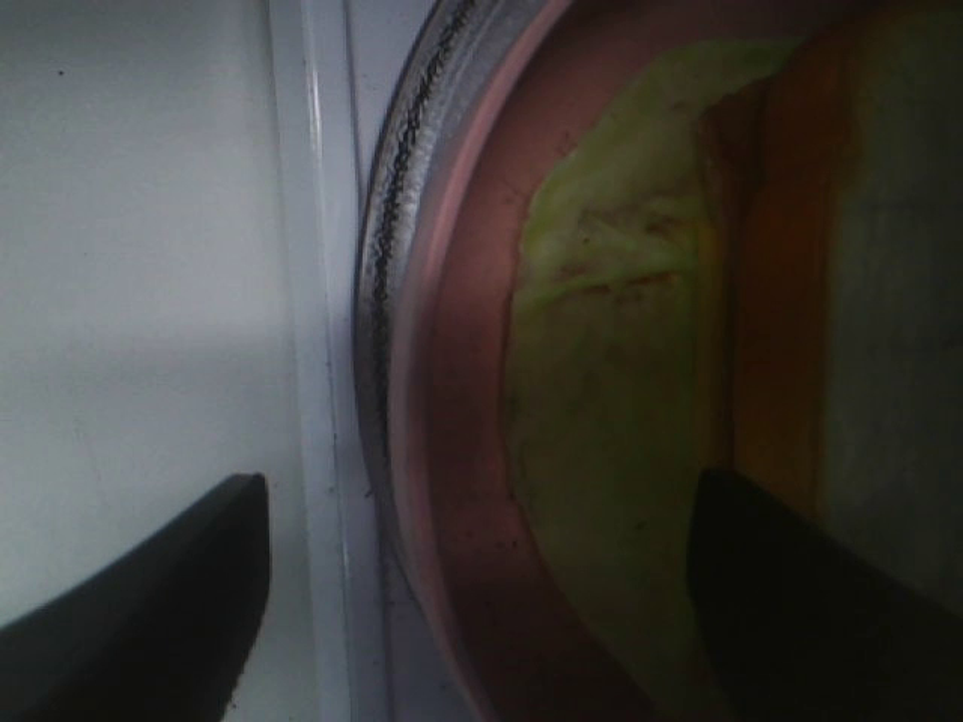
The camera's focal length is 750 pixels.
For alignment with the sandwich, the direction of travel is right.
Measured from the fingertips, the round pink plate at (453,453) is 31 millimeters away.
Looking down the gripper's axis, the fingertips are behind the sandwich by 41 millimeters.
